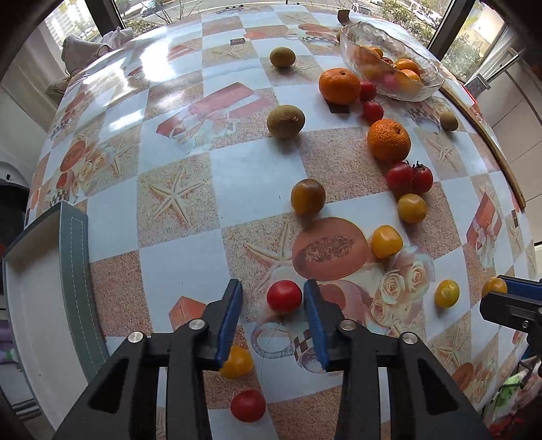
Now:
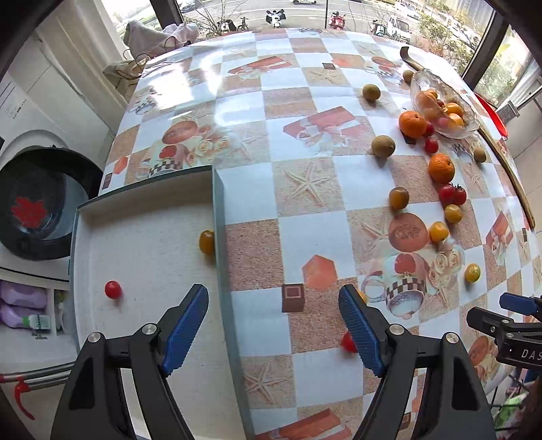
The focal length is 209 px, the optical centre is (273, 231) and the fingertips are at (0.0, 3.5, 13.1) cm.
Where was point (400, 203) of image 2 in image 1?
[308, 204]
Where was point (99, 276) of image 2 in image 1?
[29, 320]
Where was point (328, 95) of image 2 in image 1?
[223, 73]
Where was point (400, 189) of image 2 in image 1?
[308, 183]
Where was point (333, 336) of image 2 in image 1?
[223, 396]
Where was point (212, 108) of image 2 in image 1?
[102, 121]
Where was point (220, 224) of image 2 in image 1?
[74, 267]
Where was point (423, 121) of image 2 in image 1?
[354, 78]
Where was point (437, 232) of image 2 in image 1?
[382, 244]
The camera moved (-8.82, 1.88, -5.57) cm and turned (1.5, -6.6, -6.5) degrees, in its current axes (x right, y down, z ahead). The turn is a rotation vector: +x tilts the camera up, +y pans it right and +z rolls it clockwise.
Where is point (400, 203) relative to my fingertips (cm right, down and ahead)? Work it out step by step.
Same point in image 1: (308, 204)
Lens distortion: too large to triangulate
Estimated depth ≈ 17.7 cm
Right of the camera ≈ 12.5 cm
Down from the camera ≈ -2.7 cm
Offset = (right, down, depth) - fingertips = (12.5, -2.7, 17.7) - (0.0, 3.5, 13.1) = (12.5, -6.2, 4.6) cm
Would the fingertips close on that exact spot? no
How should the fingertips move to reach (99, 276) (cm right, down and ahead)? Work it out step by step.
Same point in image 1: (29, 320)
Lens distortion: too large to triangulate
Estimated depth ≈ 18.9 cm
Right of the camera ≈ -21.6 cm
Down from the camera ≈ 5.6 cm
Offset = (right, down, depth) - fingertips = (-21.6, 5.6, 18.9) - (0.0, 3.5, 13.1) = (-21.6, 2.1, 5.8) cm
Would the fingertips close on that exact spot? no
